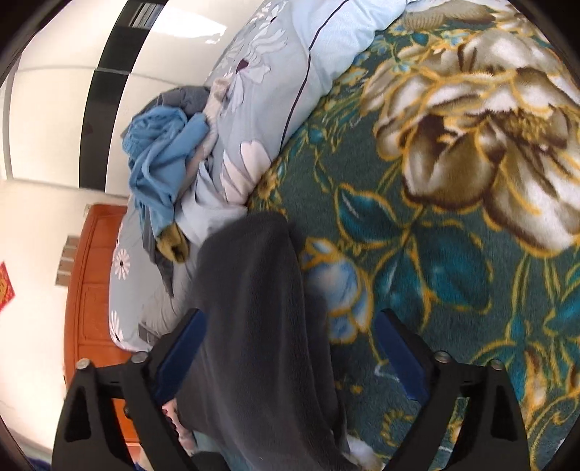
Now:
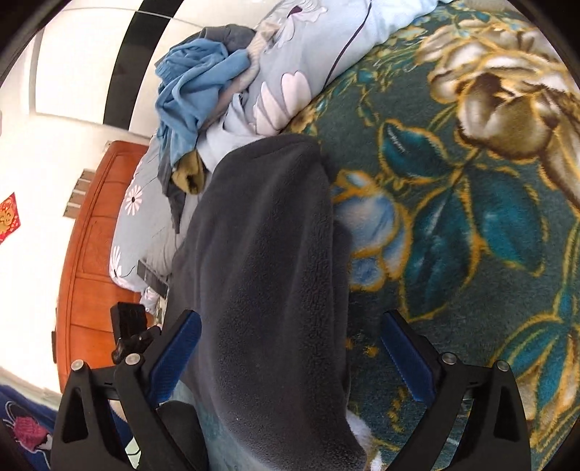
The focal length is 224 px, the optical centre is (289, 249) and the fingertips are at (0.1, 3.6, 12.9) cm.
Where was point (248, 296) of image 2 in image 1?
[248, 362]
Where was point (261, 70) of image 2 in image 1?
[220, 135]
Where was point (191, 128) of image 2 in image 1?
[167, 204]
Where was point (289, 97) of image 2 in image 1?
[250, 165]
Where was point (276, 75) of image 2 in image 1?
[234, 143]
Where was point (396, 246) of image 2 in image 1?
[361, 305]
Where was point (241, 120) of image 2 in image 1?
[211, 191]
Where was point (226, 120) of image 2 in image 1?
[197, 191]
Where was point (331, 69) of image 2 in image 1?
[283, 131]
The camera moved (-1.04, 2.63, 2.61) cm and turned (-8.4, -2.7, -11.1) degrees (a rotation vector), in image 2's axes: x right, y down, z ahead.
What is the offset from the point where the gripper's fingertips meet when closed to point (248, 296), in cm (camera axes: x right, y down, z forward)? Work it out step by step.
Match in image 1: (248, 362)
Lens distortion: too large to triangulate
Depth by eye: about 12.4 cm
Right of the camera = (x - centre x) * depth / focal length = (248 - 289) * 12.4 / 224 = -2.3 cm
Down from the camera = (y - centre y) * depth / focal length = (296 - 249) * 12.4 / 224 = 2.6 cm
Offset = (right, down, depth) - fingertips = (-2.3, 2.6, 12.4) - (0.1, 3.6, 12.9) = (-2.4, -1.0, -0.5) cm
Would the fingertips close on that exact spot? maybe
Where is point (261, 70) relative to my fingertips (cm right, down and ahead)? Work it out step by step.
Match in image 1: (220, 135)
Lens distortion: too large to triangulate
Depth by eye: about 20.3 cm
Right of the camera: about -3.4 cm
Down from the camera: about -21.5 cm
Offset = (right, down, depth) - fingertips = (-3.4, -21.5, 20.3) - (0.1, 3.6, 12.9) = (-3.5, -25.1, 7.4) cm
Would the fingertips close on that exact spot? no
